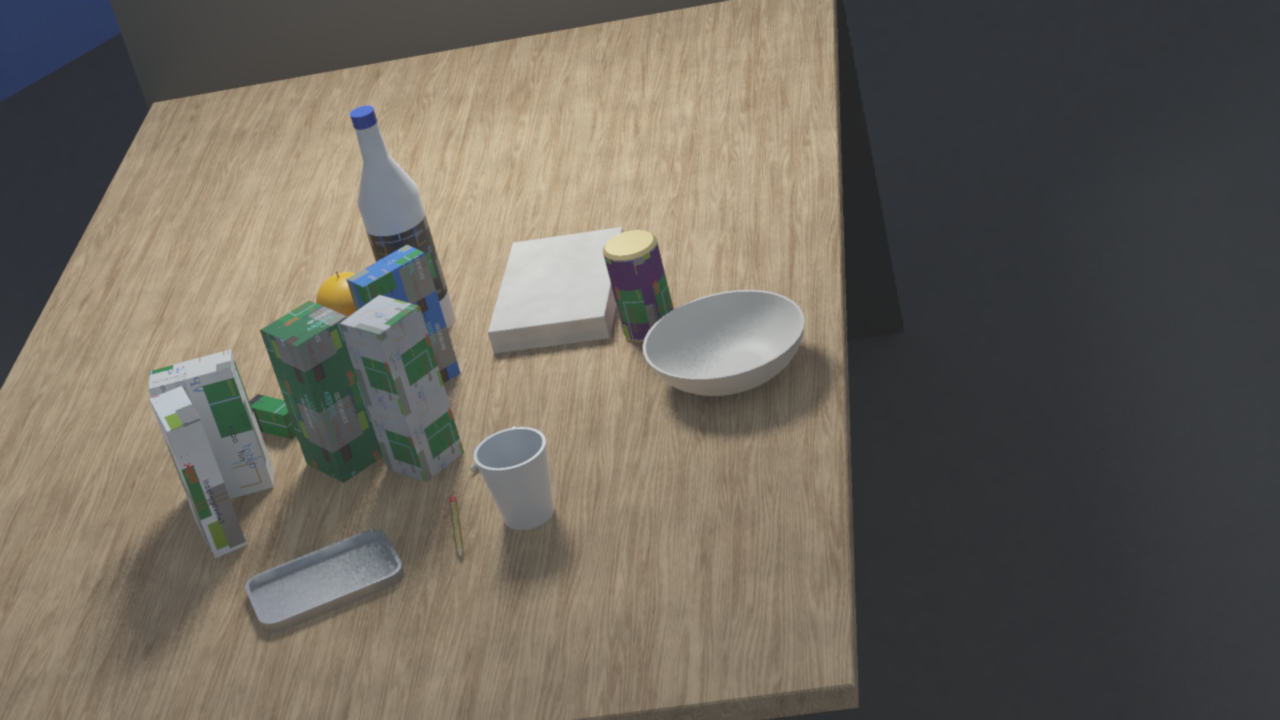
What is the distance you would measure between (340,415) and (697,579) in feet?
1.66

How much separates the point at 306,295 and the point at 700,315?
0.61 metres

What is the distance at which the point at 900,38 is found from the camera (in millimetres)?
4909

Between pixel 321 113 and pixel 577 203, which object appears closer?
pixel 577 203

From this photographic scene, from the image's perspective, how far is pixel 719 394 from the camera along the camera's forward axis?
2633 millimetres

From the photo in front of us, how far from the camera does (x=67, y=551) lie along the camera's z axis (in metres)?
2.69

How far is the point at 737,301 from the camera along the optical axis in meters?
2.76

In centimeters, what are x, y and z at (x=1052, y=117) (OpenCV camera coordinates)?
(78.4, -46.1, 446.3)

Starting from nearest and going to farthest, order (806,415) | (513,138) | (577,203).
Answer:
(806,415)
(577,203)
(513,138)

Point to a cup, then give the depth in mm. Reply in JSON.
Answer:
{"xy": [517, 476], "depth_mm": 2478}

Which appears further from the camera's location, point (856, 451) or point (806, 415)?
point (856, 451)

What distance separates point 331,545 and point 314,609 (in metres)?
0.11

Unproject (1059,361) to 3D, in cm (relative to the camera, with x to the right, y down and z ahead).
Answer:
(67.0, 0.2, 375.0)

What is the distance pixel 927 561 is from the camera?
3.38 m

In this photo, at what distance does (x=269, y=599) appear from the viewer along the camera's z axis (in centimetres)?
251.2

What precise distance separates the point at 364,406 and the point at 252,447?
13.6 cm

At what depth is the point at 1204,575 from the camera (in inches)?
126.96

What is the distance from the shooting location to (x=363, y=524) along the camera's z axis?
2.60 meters
